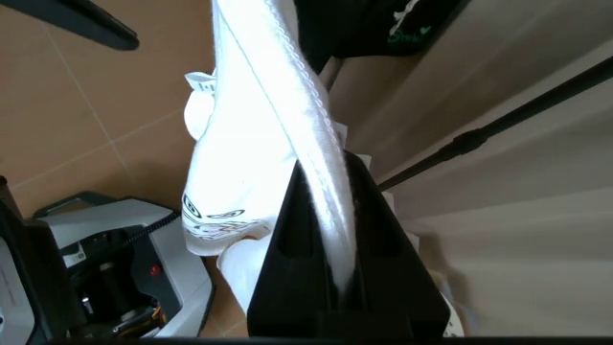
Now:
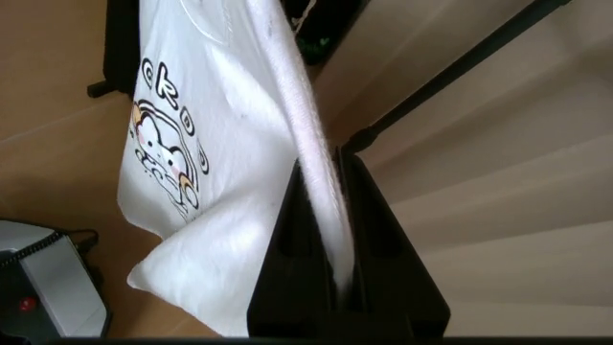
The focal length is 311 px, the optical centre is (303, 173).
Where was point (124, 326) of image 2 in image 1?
[224, 296]
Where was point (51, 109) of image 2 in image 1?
[167, 104]
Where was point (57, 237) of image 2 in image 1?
[175, 216]
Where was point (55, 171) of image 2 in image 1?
[170, 157]
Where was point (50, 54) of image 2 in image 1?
[166, 54]
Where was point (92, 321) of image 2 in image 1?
[201, 290]
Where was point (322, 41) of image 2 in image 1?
[422, 30]
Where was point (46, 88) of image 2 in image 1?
[164, 85]
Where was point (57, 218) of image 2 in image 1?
[174, 199]
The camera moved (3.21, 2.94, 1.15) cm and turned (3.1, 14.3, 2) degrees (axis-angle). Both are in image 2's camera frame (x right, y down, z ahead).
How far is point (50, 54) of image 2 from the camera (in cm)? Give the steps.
Match in image 1: (166, 54)
Lens distortion: small
With the camera's turn undone = (166, 54) rotated by (-3.1, -14.3, -2) degrees = (59, 62)
Parallax in x = 59 - 50 = 9 px, too small to triangulate
Depth by eye ≈ 108.7 cm
